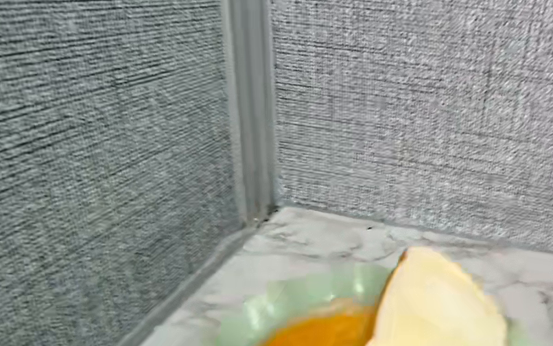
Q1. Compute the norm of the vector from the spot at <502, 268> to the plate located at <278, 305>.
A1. ~10.3 in

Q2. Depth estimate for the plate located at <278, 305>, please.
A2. ~13.8 in

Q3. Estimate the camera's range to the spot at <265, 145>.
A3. ~24.6 in

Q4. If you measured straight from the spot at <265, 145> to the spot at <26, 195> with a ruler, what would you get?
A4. ~11.6 in

